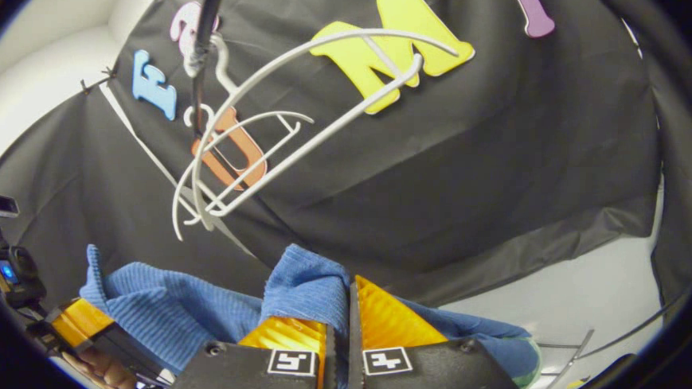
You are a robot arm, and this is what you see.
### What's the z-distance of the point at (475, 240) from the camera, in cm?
94.5 centimetres

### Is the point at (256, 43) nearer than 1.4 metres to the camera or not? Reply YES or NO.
YES

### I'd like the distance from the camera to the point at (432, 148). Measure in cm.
67.3 centimetres

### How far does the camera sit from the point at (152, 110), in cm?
74.3 centimetres

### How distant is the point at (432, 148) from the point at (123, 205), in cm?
104.0 centimetres

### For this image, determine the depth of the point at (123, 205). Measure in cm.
63.8 centimetres

